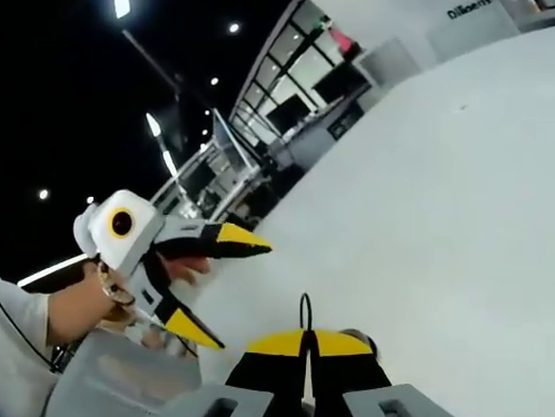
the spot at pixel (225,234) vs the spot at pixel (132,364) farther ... spot at pixel (132,364)
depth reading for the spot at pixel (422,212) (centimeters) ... 21
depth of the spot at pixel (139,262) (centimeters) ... 21
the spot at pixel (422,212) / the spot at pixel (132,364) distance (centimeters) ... 44
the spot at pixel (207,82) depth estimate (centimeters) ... 382
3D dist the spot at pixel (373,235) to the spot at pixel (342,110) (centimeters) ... 209
